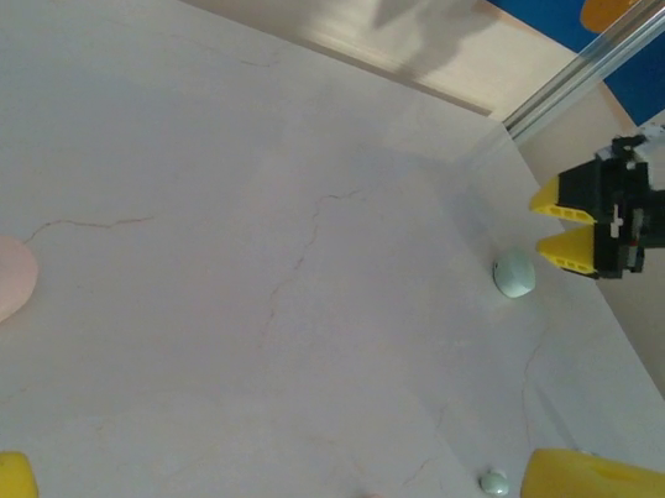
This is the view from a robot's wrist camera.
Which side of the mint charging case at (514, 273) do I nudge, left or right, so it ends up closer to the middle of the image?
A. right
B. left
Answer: A.
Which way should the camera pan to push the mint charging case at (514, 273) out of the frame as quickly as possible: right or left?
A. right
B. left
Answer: B.
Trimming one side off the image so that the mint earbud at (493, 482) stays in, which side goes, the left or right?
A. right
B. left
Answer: B.
